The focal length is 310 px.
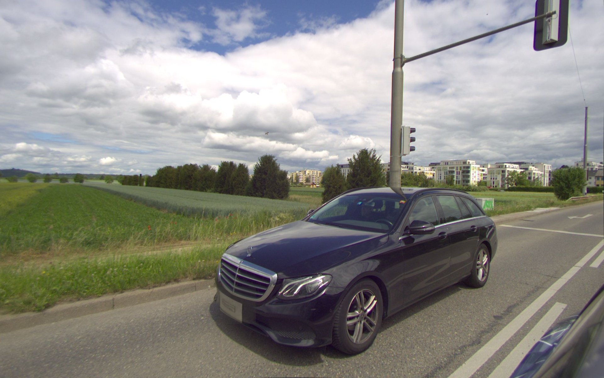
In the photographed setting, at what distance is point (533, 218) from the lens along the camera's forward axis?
1455cm

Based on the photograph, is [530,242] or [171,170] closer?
[530,242]

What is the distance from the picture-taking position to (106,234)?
11470 millimetres

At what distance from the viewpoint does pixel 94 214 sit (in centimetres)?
2085

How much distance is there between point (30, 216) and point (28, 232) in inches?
385

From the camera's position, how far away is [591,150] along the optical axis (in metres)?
36.3

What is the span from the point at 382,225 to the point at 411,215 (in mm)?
599

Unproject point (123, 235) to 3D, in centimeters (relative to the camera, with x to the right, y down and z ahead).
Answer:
(-624, 171, 1118)

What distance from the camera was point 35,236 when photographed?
10.5 m

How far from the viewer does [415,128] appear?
9.80 meters

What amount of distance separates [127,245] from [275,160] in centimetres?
2820

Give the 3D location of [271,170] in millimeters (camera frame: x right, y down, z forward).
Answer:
(-3238, -1719, 38079)

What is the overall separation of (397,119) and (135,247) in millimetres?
9789

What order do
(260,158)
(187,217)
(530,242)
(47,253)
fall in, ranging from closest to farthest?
(530,242), (47,253), (187,217), (260,158)

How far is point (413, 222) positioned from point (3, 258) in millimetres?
10767

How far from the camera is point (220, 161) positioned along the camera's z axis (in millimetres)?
49762

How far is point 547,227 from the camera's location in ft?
36.9

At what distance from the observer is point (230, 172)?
158 ft

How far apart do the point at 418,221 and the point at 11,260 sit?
1067cm

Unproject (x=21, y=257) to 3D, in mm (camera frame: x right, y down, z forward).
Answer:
(-7827, 1964, 8846)

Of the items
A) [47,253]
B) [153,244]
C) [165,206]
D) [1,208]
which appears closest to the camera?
[47,253]

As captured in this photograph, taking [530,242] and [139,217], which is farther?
[139,217]

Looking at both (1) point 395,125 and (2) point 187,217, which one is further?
(2) point 187,217
